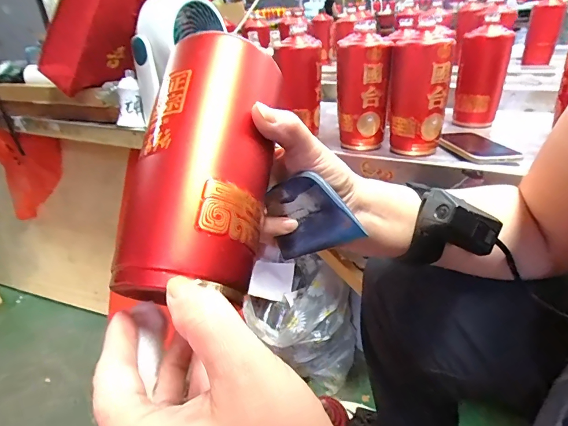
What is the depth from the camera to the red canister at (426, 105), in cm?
56.6
